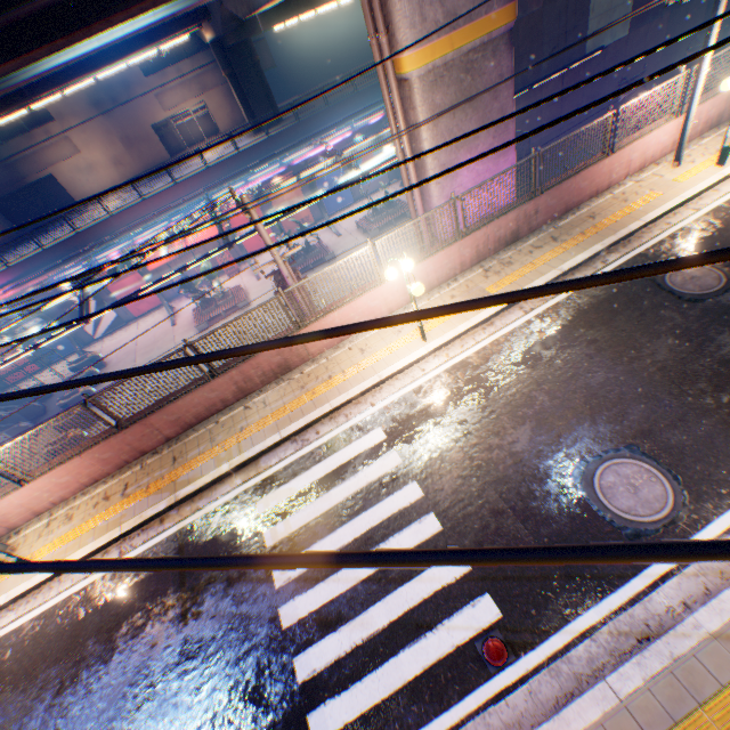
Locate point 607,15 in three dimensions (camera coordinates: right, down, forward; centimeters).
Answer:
(1296, -1869, 1952)

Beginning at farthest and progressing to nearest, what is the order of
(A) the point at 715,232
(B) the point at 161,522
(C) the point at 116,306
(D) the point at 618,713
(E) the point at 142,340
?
(E) the point at 142,340
(A) the point at 715,232
(B) the point at 161,522
(D) the point at 618,713
(C) the point at 116,306

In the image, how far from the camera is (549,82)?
2030 centimetres

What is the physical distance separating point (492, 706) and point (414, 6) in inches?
499

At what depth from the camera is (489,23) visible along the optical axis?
8.72 meters

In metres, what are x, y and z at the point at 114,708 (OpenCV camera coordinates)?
(-4.21, 5.78, 6.13)

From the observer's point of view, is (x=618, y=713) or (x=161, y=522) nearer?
(x=618, y=713)

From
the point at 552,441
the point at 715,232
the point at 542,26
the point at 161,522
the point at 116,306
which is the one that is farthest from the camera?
the point at 542,26

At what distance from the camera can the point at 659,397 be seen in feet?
22.2

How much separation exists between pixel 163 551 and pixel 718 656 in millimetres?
9244

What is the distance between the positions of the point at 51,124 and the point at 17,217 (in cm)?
1133

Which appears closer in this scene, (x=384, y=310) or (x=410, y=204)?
(x=384, y=310)

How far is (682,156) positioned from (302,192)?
2478cm

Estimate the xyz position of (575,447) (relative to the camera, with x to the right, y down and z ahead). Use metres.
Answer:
(3.83, 1.50, 6.64)

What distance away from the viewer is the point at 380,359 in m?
9.41

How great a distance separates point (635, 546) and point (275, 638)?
7116 mm

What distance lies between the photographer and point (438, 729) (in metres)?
4.79

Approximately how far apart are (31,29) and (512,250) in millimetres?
13180

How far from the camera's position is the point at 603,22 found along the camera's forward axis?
773 inches

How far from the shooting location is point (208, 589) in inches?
276

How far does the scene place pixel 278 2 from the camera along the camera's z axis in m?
14.1

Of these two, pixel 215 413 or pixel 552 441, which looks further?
pixel 215 413

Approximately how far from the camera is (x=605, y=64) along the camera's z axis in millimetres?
21078
